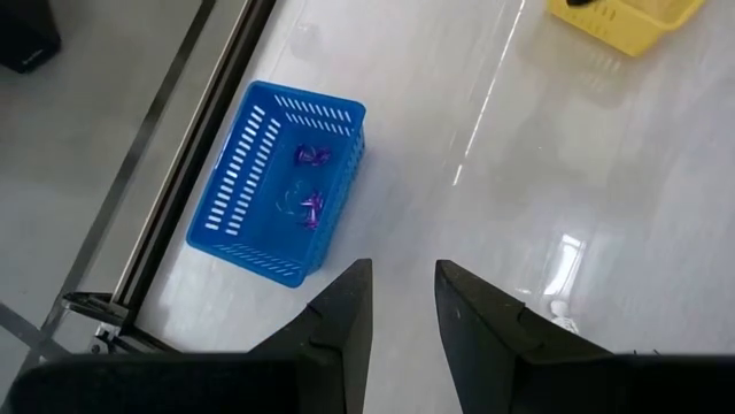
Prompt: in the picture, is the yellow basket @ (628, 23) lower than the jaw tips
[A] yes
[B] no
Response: B

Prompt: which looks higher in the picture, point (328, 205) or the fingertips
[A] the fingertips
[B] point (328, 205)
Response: B

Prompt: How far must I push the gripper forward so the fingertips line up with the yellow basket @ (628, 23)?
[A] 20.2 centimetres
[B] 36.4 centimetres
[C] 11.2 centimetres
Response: A

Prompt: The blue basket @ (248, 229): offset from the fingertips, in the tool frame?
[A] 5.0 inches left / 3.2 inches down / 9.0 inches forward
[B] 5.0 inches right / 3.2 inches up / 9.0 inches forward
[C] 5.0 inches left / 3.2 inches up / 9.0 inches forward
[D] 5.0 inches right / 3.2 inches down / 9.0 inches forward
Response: A

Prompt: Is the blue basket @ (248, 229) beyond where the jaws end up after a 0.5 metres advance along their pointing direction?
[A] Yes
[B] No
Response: B

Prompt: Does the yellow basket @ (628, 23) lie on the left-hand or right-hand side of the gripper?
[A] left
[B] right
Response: B

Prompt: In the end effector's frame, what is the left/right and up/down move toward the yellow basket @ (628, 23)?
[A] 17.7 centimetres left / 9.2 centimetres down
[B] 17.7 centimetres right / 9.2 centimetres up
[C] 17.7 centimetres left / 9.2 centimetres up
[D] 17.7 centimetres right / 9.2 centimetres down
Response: B

